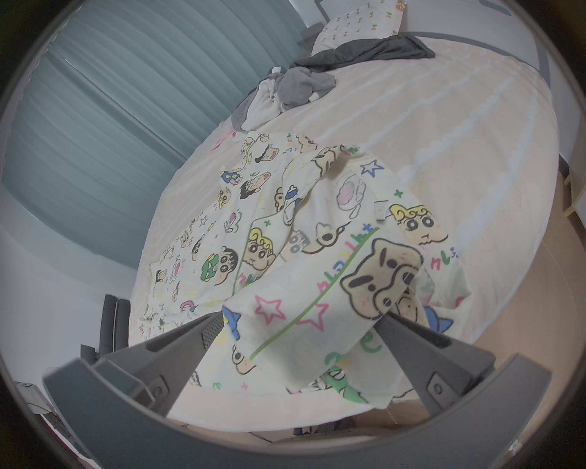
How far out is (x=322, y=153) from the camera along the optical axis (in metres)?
0.163

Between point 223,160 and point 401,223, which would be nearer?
point 401,223

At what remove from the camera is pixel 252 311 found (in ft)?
0.363

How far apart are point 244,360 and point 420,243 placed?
177 mm

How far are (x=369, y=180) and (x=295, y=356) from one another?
0.528ft

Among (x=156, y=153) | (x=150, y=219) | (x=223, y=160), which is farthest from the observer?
(x=150, y=219)

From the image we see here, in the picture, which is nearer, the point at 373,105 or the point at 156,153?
the point at 373,105

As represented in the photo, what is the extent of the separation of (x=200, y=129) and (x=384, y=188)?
155.2 centimetres

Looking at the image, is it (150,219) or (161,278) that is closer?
(161,278)

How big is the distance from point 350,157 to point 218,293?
218 millimetres

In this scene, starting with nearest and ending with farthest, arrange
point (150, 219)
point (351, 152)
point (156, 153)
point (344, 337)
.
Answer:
point (344, 337), point (351, 152), point (156, 153), point (150, 219)

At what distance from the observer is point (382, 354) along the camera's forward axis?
0.080 m

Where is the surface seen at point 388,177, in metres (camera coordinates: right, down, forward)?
(0.091, -0.054, 0.133)

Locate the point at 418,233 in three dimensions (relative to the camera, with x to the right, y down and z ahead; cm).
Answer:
(9.5, -0.1, 10.0)

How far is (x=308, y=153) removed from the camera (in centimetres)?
18.7

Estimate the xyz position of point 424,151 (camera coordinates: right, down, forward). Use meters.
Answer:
(0.139, -0.088, 0.125)

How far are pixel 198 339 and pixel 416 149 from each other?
23.9 cm

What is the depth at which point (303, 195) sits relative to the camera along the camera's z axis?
0.162 meters

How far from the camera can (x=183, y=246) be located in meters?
0.326

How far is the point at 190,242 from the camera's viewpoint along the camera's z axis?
30.4 cm

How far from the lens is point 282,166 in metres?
0.217

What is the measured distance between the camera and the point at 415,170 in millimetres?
123

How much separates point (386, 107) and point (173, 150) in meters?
1.594
